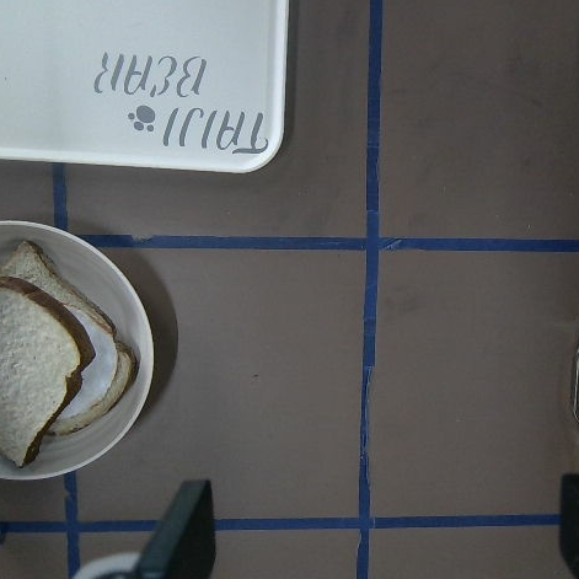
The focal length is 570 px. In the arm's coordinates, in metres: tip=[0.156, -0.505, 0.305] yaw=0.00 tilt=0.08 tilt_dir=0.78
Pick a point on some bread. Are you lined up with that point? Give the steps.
Bread: pixel (20, 352)
Where the gripper would land: (335, 334)
Offset right in the image ≈ -0.244 m
Offset up in the image ≈ -0.005 m
Image right, in the arm's axes = (cos(yaw), sin(yaw)) = (cos(0.00), sin(0.00)) = (1.000, 0.000)
Image up, in the arm's axes = (-sin(yaw), cos(yaw)) = (0.000, 1.000)
Move = offset right * image right + offset up * image up = -0.244 * (1.000, 0.000) + (-0.005) * (0.000, 1.000) = (-0.244, -0.005) m
Goal = tip + move = (0.156, -0.505) + (-0.244, -0.005) = (-0.088, -0.510) m
Length of the move = sqrt((-0.244)^2 + (-0.005)^2) = 0.244 m
Lined up (within 0.02 m)? 0.244 >= 0.02, so no
